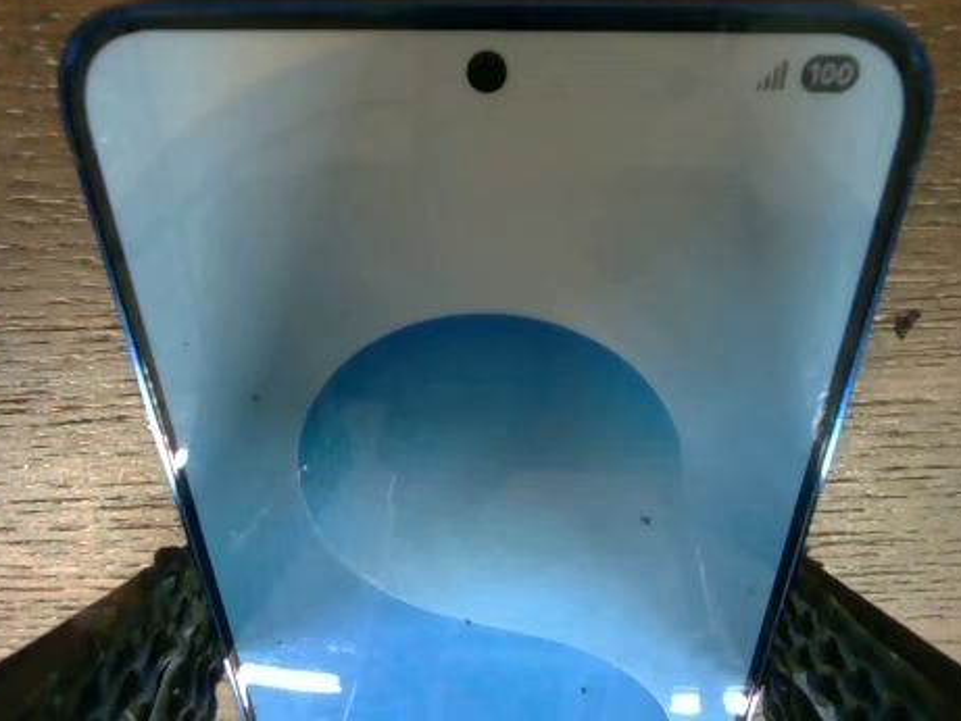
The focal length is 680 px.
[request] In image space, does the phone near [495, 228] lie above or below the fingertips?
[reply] Above.
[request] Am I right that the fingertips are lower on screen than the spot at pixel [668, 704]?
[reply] No.
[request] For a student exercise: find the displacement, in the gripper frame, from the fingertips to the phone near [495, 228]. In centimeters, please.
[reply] Left 0.0 centimeters; up 5.5 centimeters; back 1.1 centimeters.
